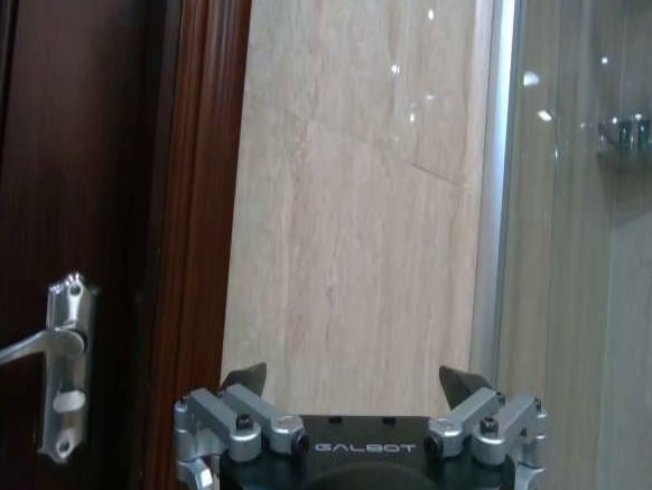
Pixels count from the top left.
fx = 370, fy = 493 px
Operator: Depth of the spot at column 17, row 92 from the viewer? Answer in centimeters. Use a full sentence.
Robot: Seen from the camera, the spot at column 17, row 92 lies at a depth of 35.0 centimetres.
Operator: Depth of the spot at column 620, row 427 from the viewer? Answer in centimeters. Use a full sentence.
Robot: Seen from the camera, the spot at column 620, row 427 lies at a depth of 110.8 centimetres.
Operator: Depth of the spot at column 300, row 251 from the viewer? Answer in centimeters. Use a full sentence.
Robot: Seen from the camera, the spot at column 300, row 251 lies at a depth of 43.9 centimetres.
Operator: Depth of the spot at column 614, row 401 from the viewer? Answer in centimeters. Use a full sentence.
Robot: Seen from the camera, the spot at column 614, row 401 lies at a depth of 112.7 centimetres.
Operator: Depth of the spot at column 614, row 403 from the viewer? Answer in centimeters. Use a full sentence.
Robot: Seen from the camera, the spot at column 614, row 403 lies at a depth of 112.7 centimetres.
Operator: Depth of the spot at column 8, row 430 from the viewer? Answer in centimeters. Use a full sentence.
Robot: Seen from the camera, the spot at column 8, row 430 lies at a depth of 35.5 centimetres.
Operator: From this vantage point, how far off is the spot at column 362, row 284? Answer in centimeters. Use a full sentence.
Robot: The camera is separated from the spot at column 362, row 284 by 49.9 centimetres.
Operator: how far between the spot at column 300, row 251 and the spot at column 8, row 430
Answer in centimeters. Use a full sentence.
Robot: The segment joining the spot at column 300, row 251 and the spot at column 8, row 430 has a length of 31.4 centimetres.
